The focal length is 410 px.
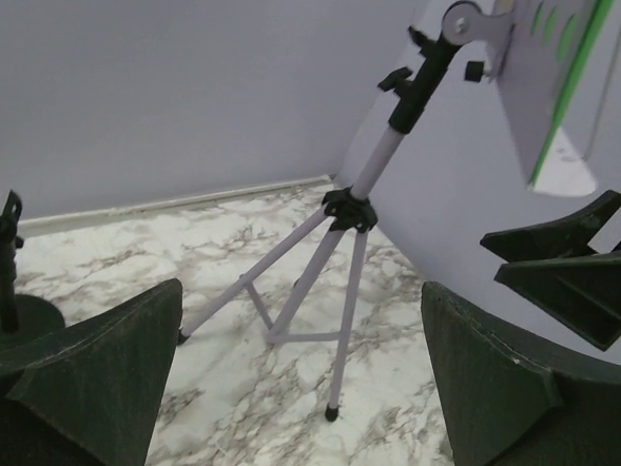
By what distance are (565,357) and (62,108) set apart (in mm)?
628

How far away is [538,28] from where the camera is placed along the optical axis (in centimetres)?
21.8

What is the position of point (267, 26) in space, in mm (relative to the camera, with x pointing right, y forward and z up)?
(-67, 645, 320)

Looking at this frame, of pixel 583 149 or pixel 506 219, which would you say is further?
pixel 506 219

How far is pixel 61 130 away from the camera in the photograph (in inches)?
22.33

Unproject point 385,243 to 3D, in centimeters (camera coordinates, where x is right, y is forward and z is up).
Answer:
(17.3, 95.3, -2.3)

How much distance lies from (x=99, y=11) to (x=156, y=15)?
6.8 centimetres

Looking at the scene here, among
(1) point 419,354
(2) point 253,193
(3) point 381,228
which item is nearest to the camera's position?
(1) point 419,354

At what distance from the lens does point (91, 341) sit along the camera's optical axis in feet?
0.298

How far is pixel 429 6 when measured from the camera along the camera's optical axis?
809 mm

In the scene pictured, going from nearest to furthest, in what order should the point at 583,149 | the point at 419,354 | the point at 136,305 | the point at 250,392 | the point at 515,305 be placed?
the point at 136,305 → the point at 250,392 → the point at 583,149 → the point at 419,354 → the point at 515,305

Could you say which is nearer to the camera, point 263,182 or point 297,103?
point 297,103

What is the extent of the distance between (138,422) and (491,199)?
79.9 cm

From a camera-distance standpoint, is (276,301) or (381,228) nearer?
(276,301)

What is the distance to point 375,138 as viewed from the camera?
98.2 cm

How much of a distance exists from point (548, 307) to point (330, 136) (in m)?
0.739

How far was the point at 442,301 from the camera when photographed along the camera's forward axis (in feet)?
0.404

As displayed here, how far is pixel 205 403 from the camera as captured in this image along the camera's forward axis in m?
0.536

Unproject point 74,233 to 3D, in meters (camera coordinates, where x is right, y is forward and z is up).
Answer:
(-0.366, 0.644, -0.001)

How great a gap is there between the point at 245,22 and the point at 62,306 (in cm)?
47.7

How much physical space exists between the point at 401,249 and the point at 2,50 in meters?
0.794

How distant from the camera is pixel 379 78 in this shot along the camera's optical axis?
2.982ft

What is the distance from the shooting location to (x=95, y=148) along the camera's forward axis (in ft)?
2.028
